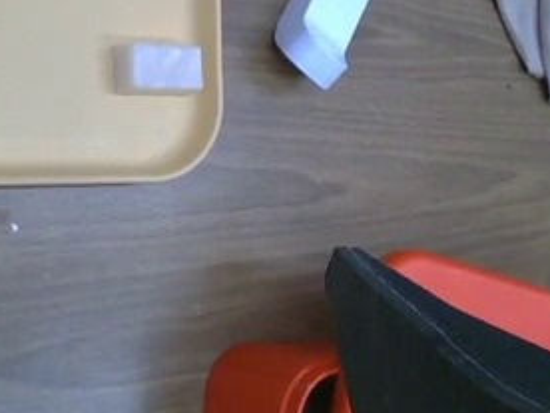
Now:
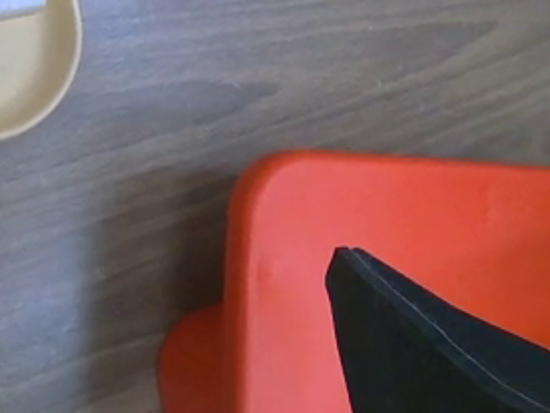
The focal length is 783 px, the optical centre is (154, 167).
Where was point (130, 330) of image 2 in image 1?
[215, 361]
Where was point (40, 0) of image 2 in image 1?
[199, 85]
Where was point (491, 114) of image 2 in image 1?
[506, 247]
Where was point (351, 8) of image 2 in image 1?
[407, 140]
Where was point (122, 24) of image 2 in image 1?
[243, 117]
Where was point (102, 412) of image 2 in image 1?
out of view
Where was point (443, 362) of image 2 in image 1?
on the gripper
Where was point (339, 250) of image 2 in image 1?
on the gripper
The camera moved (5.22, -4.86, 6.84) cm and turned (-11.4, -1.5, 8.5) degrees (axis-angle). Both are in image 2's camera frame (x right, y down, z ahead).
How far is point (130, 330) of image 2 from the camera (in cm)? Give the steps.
Match in image 1: (215, 361)
Lens distortion: small
Corrected for the turn = (215, 361) rotated by (11.4, 1.5, -8.5) degrees = (250, 190)
Shift in y = 190 - 330 = -140 px
Pixels from centre = 190 - 167 = 23 px
Depth = (focal length * move down - pixels from centre * move ahead) / shift = (783 * (-4.86) - 23 * 6.84) / (-140) = (-3805.38 - 157.32) / (-140) = -3962.7 / (-140) = 28.3 cm
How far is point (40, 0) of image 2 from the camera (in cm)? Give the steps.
Match in image 1: (199, 85)
Lens distortion: small
Corrected for the turn = (199, 85) rotated by (11.4, 1.5, -8.5) degrees = (197, -85)
Shift in x = 197 - 40 = 157 px
Pixels from centre = 197 - 154 = 43 px
Depth = (focal length * move right - pixels from centre * move ahead) / shift = (783 * 5.22 - 43 * 6.84) / 157 = (4087.26 - 294.12) / 157 = 3793.14 / 157 = 24.2 cm
